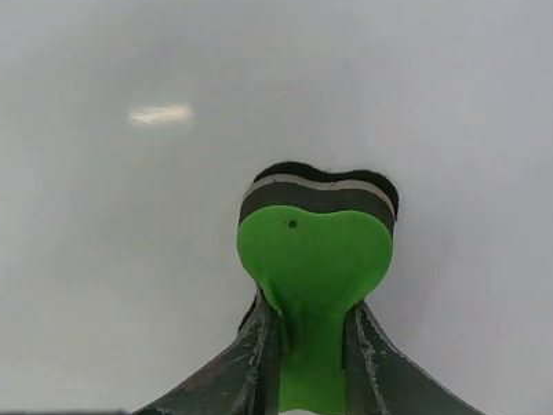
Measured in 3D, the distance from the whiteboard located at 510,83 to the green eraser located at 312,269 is 6.5 cm.
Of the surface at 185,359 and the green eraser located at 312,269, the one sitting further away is the surface at 185,359.
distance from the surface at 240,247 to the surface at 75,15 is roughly 6.2 cm
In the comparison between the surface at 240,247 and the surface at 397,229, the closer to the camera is the surface at 240,247.
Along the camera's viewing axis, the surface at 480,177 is 13.8 cm out.
